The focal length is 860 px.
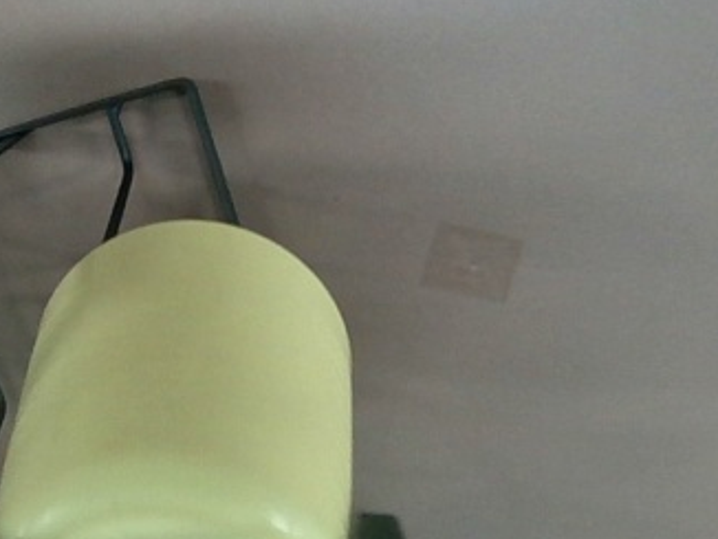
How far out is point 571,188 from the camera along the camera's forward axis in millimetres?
293

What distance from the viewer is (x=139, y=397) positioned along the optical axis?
13.7 cm

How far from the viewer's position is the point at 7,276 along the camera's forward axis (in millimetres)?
286

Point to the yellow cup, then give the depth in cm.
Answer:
(177,504), 12.2 cm

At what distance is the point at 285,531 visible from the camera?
126 mm

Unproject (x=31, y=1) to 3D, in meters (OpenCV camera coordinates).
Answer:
(-0.103, -0.085, 0.255)

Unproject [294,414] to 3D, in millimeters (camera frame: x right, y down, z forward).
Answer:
(-11, 25, 147)

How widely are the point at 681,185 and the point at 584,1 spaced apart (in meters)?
0.07

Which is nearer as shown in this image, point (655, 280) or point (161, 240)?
point (161, 240)

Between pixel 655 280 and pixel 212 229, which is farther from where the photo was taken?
pixel 655 280

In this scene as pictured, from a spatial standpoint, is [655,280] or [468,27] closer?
[468,27]

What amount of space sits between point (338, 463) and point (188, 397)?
0.03 meters

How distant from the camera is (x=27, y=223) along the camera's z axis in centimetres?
28.0

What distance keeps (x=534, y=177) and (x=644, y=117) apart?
39 millimetres

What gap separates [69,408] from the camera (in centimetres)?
13.9

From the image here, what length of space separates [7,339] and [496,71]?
0.629ft

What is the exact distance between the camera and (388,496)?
330mm

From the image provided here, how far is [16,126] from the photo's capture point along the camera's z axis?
0.27m
